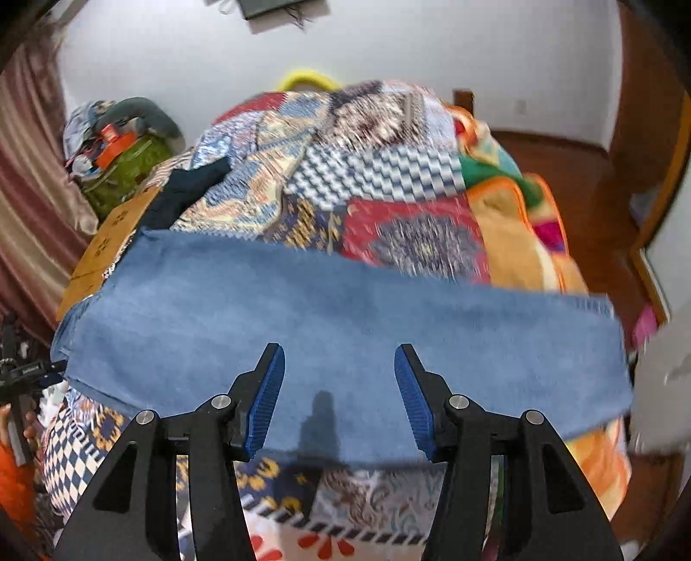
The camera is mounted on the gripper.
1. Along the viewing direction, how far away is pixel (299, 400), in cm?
~16.5 centimeters.
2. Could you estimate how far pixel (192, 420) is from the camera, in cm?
~6.2 centimeters.
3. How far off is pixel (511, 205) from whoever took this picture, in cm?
~26.9 centimeters.
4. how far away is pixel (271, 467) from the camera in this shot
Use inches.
~5.1 inches.
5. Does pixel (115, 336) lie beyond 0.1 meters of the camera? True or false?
True.
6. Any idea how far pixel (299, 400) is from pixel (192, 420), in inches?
~4.4 inches.
